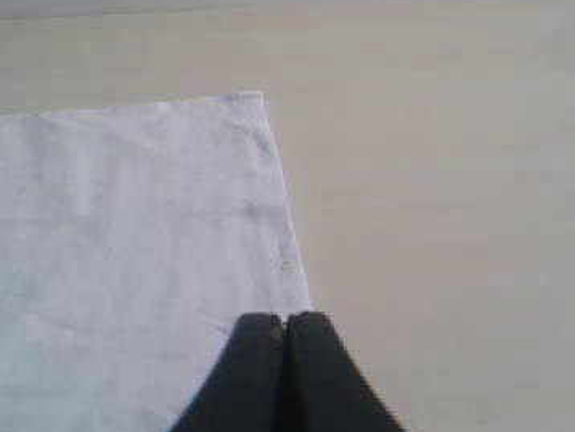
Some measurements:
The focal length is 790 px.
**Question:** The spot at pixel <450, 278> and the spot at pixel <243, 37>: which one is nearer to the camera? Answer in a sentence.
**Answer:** Pretty sure it's the spot at pixel <450, 278>.

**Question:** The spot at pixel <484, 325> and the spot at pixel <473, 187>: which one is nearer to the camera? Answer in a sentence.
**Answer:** Pretty sure it's the spot at pixel <484, 325>.

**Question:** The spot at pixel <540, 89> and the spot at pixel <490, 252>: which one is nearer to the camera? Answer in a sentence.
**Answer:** Pretty sure it's the spot at pixel <490, 252>.

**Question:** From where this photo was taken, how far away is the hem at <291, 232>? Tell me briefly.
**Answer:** 0.424 m or so.

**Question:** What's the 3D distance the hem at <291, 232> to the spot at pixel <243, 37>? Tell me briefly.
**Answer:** roughly 0.247 m

